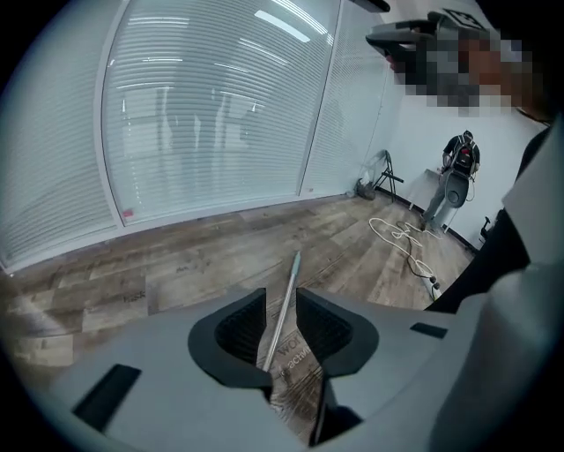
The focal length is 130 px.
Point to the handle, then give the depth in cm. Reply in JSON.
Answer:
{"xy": [288, 292], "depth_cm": 36.4}

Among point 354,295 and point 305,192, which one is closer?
point 354,295

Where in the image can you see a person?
(457, 164)

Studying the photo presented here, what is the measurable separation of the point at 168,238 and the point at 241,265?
0.328 metres

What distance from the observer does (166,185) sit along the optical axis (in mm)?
441

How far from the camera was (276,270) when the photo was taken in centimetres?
43.0

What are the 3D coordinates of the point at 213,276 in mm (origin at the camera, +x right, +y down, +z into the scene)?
(-204, 155, 362)

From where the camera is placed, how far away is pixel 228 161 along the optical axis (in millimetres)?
565

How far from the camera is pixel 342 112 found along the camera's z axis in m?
0.776

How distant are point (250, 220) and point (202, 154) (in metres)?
0.372

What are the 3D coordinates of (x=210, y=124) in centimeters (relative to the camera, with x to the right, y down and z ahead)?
(-28.7, -40.8, 42.1)

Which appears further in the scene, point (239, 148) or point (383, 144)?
point (383, 144)

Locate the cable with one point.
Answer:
(402, 237)

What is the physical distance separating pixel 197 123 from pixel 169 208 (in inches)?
15.15

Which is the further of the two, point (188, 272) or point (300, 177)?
point (300, 177)

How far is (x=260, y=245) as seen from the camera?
516 mm

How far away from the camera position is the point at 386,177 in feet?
6.847

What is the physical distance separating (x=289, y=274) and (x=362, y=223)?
0.717 meters

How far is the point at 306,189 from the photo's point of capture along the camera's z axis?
0.982 m

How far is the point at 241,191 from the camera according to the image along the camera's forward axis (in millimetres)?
687
